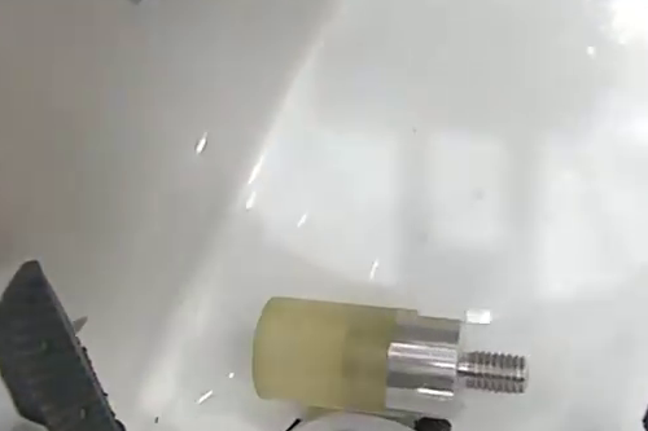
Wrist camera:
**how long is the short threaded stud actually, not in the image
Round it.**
about 7 centimetres

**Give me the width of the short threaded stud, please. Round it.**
about 3 centimetres

